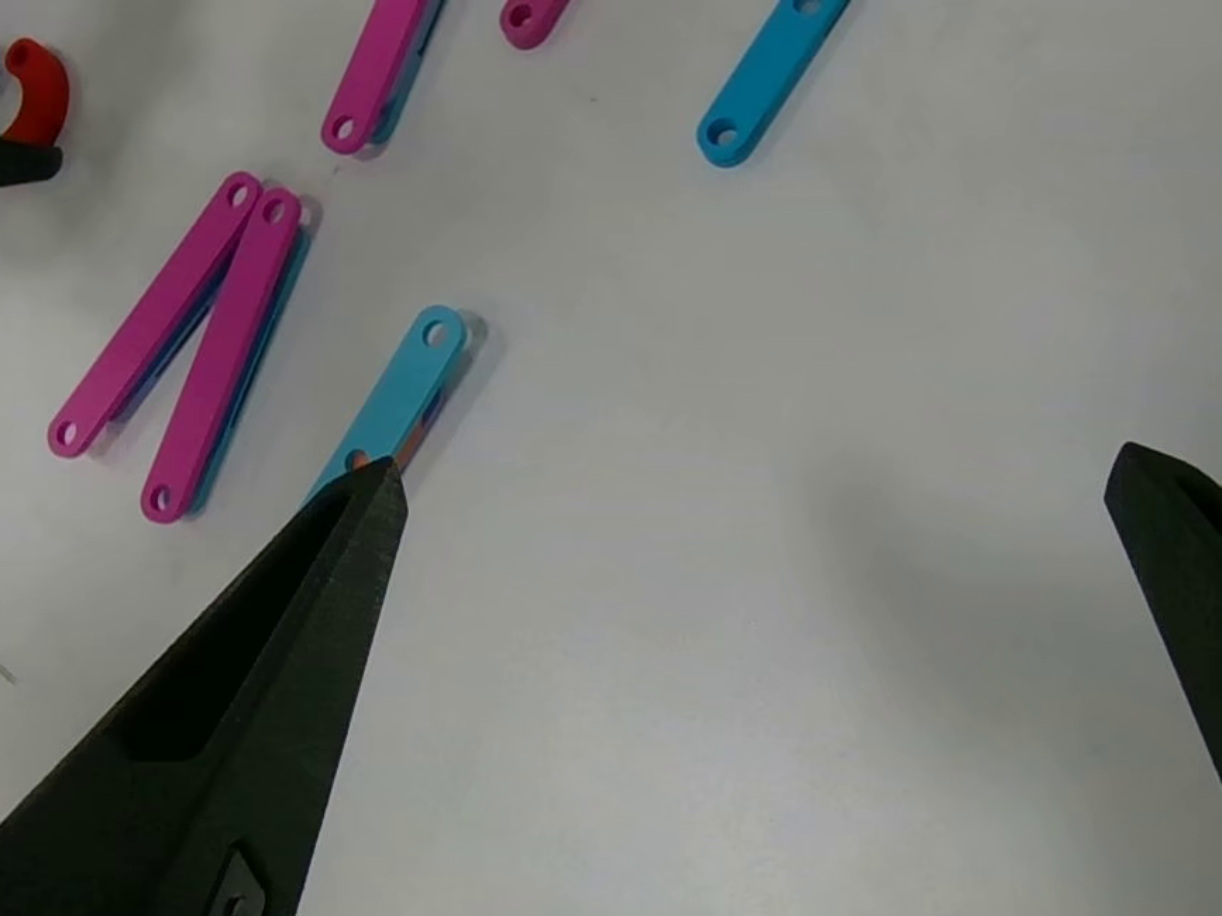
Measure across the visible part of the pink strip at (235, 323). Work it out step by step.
Physical size ≈ 12.8 cm
Edge pixels: (160, 521), (286, 191)
Apparent size = √((286 − 160)² + (521 − 191)²) = 353 px
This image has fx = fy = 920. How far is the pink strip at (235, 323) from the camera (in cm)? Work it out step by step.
Distance from the camera = focal length × physical size / apparent size = 920 × 12.8 / 353 = 33.4 cm
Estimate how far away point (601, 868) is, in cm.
26.5
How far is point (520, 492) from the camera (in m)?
0.297
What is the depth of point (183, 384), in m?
0.332
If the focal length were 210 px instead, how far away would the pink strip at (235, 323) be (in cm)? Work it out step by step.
Distance from the camera = focal length × physical size / apparent size = 210 × 12.8 / 353 = 7.6 cm
